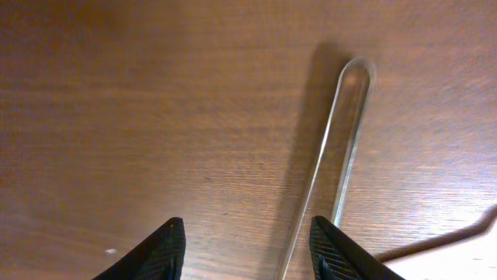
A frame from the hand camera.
Projected onto the approach axis, the distance from the fingertips to the thin metal utensil at (359, 62) comes to 10.9 cm.
The sideways and vertical offset from the gripper's axis to the thin metal utensil at (359, 62) is 7.7 cm right and 4.4 cm up.
